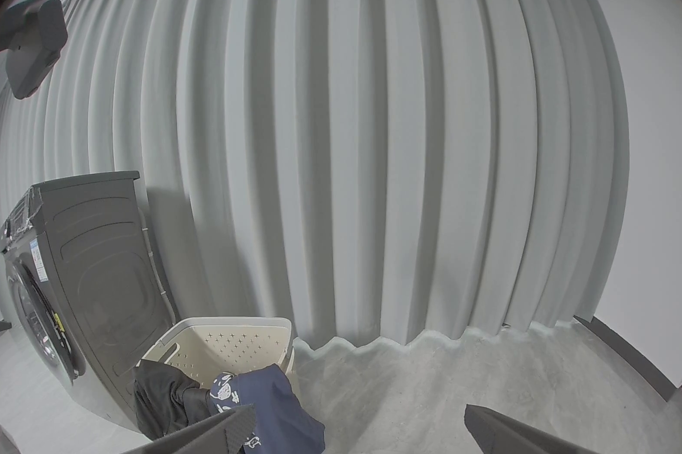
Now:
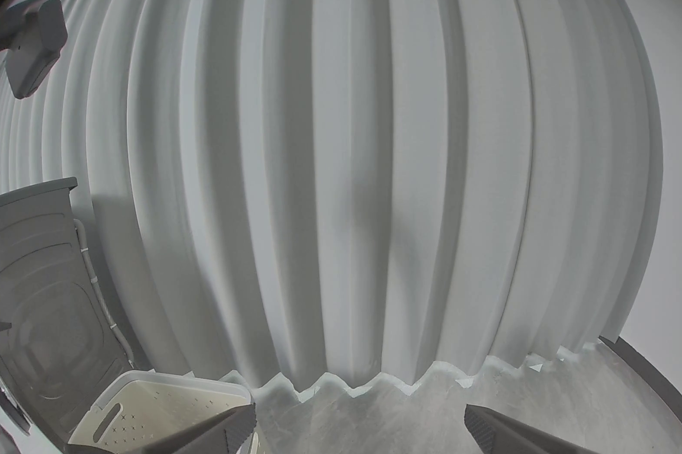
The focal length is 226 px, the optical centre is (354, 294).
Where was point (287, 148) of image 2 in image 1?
[313, 161]
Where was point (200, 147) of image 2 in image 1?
[249, 157]
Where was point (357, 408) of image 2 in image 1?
[360, 361]
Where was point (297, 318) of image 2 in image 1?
[316, 286]
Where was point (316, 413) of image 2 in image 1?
[328, 365]
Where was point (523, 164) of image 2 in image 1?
[484, 169]
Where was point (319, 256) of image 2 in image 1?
[333, 239]
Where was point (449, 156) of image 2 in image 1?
[427, 166]
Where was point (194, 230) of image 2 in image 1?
[236, 219]
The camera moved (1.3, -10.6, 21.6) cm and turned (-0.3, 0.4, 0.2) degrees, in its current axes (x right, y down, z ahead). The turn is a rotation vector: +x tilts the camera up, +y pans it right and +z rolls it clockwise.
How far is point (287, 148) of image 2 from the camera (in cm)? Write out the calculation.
Match in image 1: (313, 161)
Lens distortion: too large to triangulate
Depth ~ 45.8 cm
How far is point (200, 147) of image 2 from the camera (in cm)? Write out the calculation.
Match in image 1: (249, 157)
Lens distortion: too large to triangulate
Depth ~ 40.7 cm
